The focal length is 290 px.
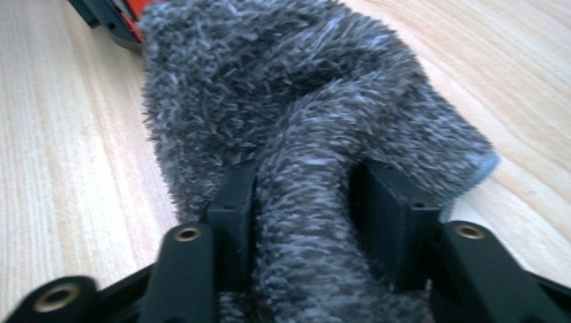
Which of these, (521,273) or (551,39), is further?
(551,39)

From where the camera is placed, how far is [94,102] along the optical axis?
0.521ft

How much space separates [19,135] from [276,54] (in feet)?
0.50

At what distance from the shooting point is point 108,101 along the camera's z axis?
15.9cm

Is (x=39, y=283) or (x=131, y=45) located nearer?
(x=39, y=283)

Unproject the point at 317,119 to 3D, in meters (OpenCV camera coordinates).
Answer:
(0.009, -0.012, 0.085)

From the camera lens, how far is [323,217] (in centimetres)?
7.2

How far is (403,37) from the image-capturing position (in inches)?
6.60

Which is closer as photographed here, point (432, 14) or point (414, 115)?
point (414, 115)

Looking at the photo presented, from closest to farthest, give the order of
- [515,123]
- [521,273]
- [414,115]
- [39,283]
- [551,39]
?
[521,273], [414,115], [39,283], [515,123], [551,39]

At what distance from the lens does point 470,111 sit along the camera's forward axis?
0.469 feet

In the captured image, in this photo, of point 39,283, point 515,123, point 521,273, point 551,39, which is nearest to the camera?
point 521,273

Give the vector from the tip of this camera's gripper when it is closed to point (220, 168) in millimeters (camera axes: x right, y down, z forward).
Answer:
(-30, -4, -17)

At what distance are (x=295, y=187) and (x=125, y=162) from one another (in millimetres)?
103

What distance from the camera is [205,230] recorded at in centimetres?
6.7

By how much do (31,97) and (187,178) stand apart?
0.14 m

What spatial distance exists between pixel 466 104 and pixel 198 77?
0.426 feet

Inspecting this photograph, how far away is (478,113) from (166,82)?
0.463 ft

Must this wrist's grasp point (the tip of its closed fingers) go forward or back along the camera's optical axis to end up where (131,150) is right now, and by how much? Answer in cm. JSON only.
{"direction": "forward", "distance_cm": 3.2}

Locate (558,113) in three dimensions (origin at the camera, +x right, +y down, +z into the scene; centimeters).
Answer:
(13.1, -2.3, 13.9)

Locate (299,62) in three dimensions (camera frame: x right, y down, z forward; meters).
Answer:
(0.004, -0.029, 0.087)

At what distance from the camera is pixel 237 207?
2.79 inches

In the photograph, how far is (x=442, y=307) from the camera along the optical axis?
0.209 feet

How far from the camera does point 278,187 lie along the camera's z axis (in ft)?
0.26

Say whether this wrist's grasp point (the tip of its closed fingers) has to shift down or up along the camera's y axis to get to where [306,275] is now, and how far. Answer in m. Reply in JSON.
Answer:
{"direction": "down", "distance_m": 0.019}

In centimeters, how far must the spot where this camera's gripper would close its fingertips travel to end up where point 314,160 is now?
3.3
